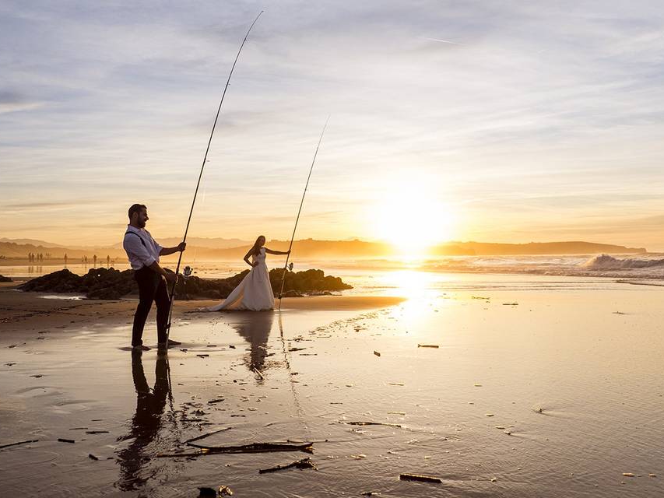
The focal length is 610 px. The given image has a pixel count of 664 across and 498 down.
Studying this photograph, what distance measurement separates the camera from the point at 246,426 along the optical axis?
446 cm

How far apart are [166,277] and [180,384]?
2.91 m

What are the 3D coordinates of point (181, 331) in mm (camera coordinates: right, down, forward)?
(-2491, 1377, 10161)

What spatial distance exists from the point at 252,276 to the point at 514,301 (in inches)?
264

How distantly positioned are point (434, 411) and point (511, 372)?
1.89m

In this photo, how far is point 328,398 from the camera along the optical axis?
537cm

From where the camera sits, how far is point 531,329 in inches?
392

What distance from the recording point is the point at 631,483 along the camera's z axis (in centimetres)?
339

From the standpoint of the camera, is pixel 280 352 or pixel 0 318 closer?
pixel 280 352

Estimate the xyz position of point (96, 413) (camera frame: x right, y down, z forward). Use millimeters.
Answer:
(-1865, 1307, 4867)

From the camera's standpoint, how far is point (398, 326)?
35.1ft

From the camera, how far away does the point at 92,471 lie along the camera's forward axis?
11.7 feet

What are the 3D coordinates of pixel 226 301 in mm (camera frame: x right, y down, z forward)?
(-2410, 1199, 13942)

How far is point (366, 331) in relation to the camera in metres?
10.00

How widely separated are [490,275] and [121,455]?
104 feet

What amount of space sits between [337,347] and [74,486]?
5.19m

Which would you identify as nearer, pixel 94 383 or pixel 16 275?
pixel 94 383

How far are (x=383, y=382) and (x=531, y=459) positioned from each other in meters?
2.35

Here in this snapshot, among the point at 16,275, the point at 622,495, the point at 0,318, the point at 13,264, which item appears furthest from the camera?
the point at 13,264

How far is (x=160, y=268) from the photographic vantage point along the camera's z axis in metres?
8.40

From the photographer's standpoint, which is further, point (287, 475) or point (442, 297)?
point (442, 297)

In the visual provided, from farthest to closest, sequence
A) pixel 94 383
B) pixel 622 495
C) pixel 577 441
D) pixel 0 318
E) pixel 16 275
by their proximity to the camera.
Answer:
1. pixel 16 275
2. pixel 0 318
3. pixel 94 383
4. pixel 577 441
5. pixel 622 495

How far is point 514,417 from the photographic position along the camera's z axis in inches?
186
